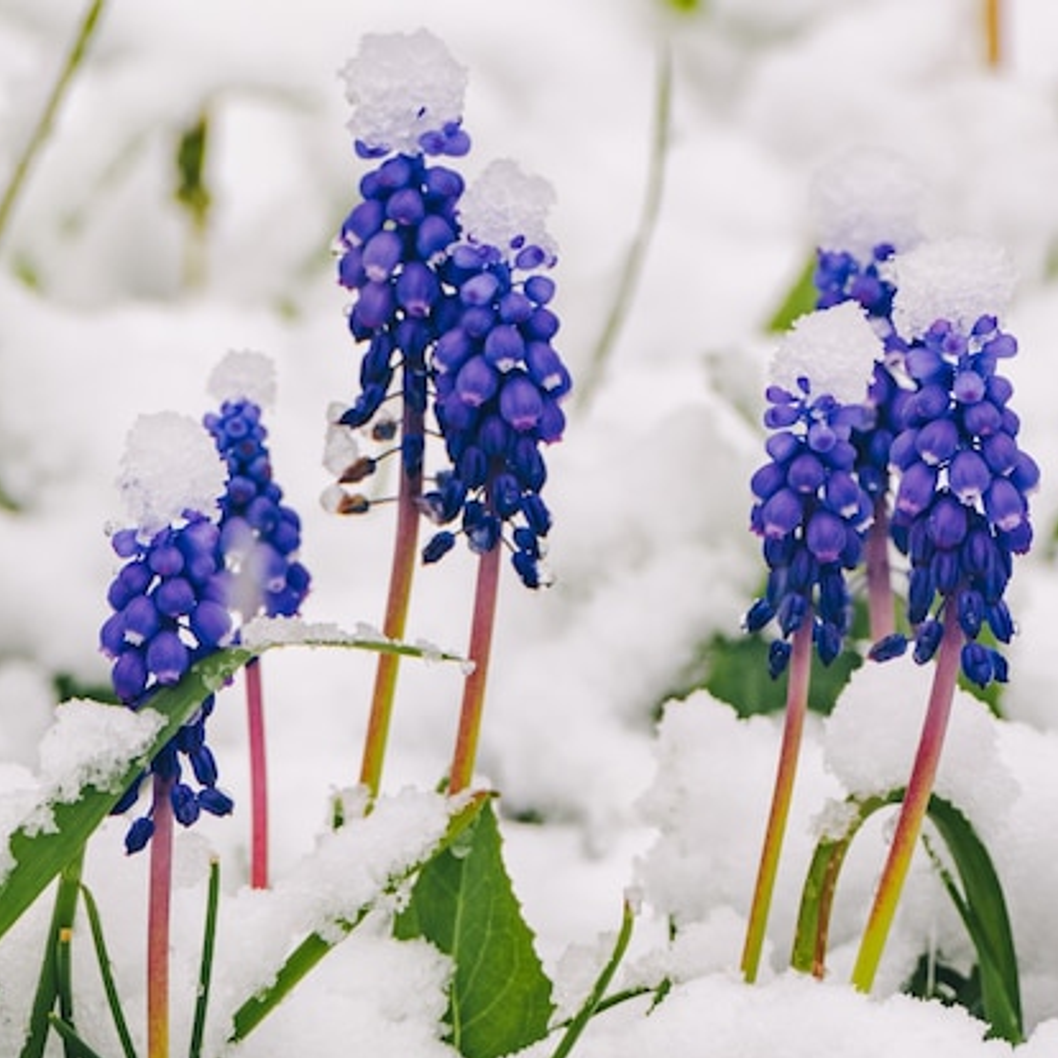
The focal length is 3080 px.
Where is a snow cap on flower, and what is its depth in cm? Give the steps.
Position in the image: (402, 90)
Opposite edges: (356, 139), (445, 49)
Size in the image = √((445 − 356)² + (139 − 49)²) = 127 px
Actual size ≈ 1.7 cm
Distance from the camera = focal length × actual size ÷ size in the image = 3080 × 1.7 ÷ 127 = 41.2 cm
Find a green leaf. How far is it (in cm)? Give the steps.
Position in the image: (346, 926)
Opposite edges: (228, 1036), (486, 796)
Size in the image = √((486 − 228)² + (1036 − 796)²) = 352 px
Actual size ≈ 4.7 cm
Distance from the camera = focal length × actual size ÷ size in the image = 3080 × 4.7 ÷ 352 = 41.1 cm
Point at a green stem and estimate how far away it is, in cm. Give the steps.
Position in the image: (392, 614)
Opposite edges: (371, 798), (417, 410)
Size in the image = √((417 − 371)² + (798 − 410)²) = 391 px
Actual size ≈ 5.7 cm
Distance from the camera = focal length × actual size ÷ size in the image = 3080 × 5.7 ÷ 391 = 44.9 cm
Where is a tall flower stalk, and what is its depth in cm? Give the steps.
Position in the image: (399, 284)
Opposite edges: (369, 798), (407, 39)
Size in the image = √((407 − 369)² + (798 − 39)²) = 760 px
Actual size ≈ 10.3 cm
Distance from the camera = focal length × actual size ÷ size in the image = 3080 × 10.3 ÷ 760 = 41.7 cm
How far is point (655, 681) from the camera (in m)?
0.578
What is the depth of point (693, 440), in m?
0.617
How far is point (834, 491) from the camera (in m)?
0.413
